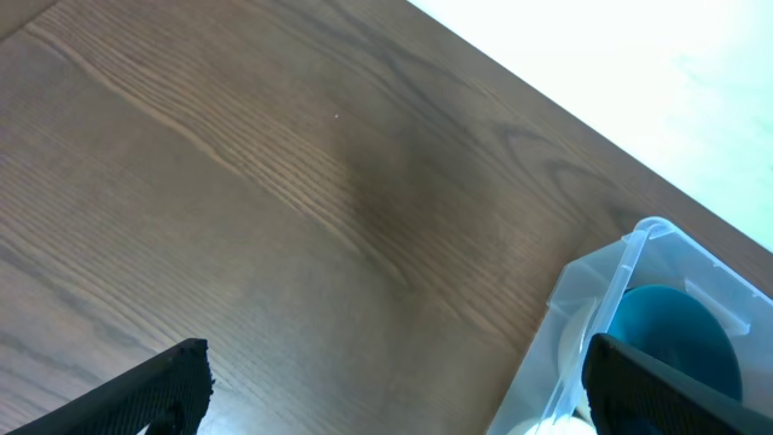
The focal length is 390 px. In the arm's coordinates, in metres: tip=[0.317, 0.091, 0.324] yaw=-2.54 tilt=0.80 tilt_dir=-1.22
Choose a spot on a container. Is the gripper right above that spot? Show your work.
Container: pixel (656, 257)
Where the gripper would land: (305, 345)
Error right in the picture ≈ 0.350 m
Error up in the picture ≈ 0.092 m
Picture right, in the arm's axes = (cos(yaw), sin(yaw)) = (cos(-2.54), sin(-2.54)) = (-0.824, -0.566)
Picture up, in the arm's axes = (-sin(yaw), cos(yaw)) = (0.566, -0.824)
Move = error right × picture right + error up × picture up = 0.350 × (-0.824, -0.566) + 0.092 × (0.566, -0.824) = (-0.236, -0.274) m
New position = tip + move = (0.317, 0.091) + (-0.236, -0.274) = (0.081, -0.183) m
Length of the move = √((-0.236)² + (-0.274)²) = 0.362 m
Lined up (within 0.02 m)? 0.362 ≥ 0.02, so no
